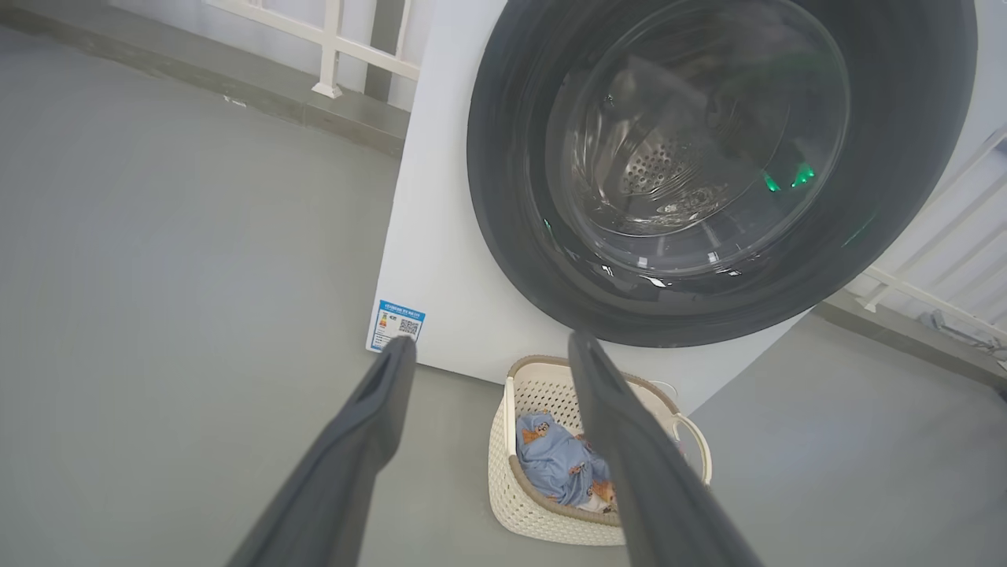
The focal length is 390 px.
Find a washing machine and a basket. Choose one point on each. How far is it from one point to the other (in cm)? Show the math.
Washing machine: at (676, 156), depth: about 46.0 cm
Basket: at (529, 514), depth: about 44.0 cm
Offset across the image: about 45.1 cm
Depth offset = 46.0 - 44.0 = 2.0 cm
Distance = sqrt(offset across the image^2 + depth offset^2) = sqrt(45.1^2 + 2.0^2) = 45.1 cm
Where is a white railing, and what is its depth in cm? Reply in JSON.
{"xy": [337, 44], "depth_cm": 102.5}
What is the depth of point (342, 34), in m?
1.038
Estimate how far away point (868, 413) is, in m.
1.048
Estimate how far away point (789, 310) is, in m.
0.474
